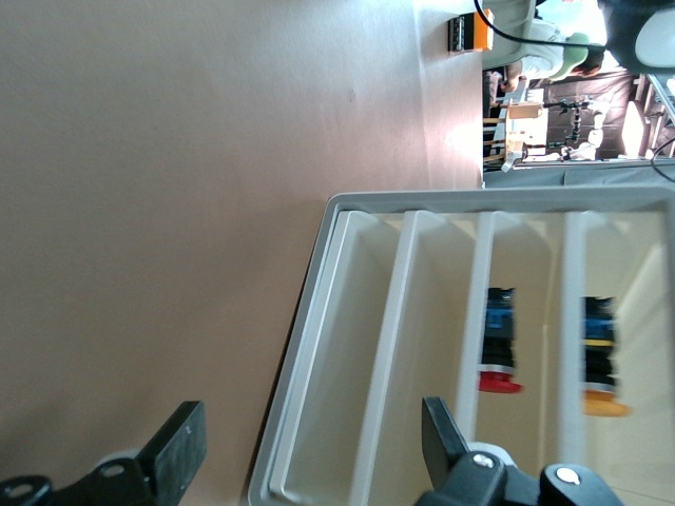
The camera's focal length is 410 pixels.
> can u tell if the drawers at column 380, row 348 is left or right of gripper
right
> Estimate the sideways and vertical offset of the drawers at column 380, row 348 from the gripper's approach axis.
42 millimetres to the right; 25 millimetres down
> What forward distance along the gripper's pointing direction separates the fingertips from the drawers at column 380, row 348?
~162 millimetres
